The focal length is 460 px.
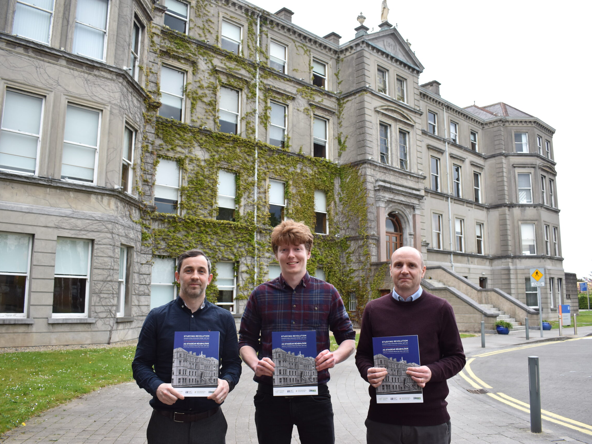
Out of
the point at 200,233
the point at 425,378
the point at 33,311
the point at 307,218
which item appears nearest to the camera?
the point at 425,378

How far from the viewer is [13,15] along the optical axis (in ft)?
45.4

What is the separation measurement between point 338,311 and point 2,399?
20.8ft

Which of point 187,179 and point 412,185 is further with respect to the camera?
point 412,185

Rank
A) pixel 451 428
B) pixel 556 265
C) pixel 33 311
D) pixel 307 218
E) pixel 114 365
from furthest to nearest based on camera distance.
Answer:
pixel 556 265, pixel 307 218, pixel 33 311, pixel 114 365, pixel 451 428

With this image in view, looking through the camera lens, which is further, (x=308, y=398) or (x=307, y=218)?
(x=307, y=218)

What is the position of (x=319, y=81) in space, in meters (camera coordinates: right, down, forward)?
(1.35, -8.09, 26.60)

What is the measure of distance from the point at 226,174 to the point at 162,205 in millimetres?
3560

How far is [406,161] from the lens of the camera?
27.9 m

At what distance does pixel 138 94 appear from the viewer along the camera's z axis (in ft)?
56.5

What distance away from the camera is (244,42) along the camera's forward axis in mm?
23268

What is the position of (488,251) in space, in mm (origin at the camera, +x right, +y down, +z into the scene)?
(15460, 2383, 37329)

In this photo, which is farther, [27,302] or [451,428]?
[27,302]

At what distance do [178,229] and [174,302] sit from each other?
51.9 feet

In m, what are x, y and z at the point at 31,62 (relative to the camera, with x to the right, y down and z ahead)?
(-7.96, -4.80, 13.92)

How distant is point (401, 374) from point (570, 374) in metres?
10.3

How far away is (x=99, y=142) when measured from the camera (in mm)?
15108

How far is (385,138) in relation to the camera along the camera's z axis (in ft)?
88.1

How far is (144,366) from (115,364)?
28.0 feet

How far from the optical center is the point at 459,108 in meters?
36.5

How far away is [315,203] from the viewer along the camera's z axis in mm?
25131

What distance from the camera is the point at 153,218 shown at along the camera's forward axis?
60.7 ft

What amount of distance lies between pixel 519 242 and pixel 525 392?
30.1 metres
